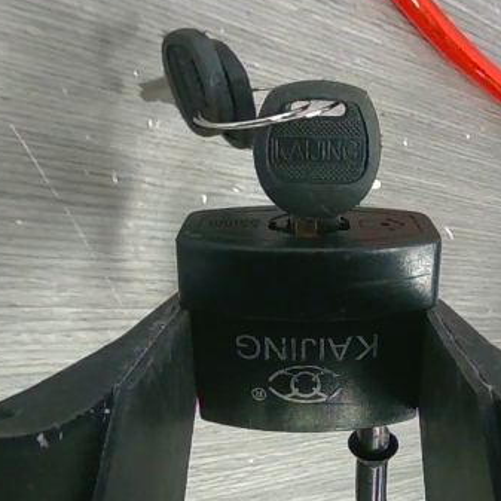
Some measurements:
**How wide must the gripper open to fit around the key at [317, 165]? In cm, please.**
Approximately 2.6 cm

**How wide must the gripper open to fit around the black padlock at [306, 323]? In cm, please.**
Approximately 5.1 cm

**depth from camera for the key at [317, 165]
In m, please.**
Approximately 0.119 m

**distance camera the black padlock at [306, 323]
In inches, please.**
Approximately 4.8 in

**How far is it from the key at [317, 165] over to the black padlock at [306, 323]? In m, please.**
Approximately 0.033 m

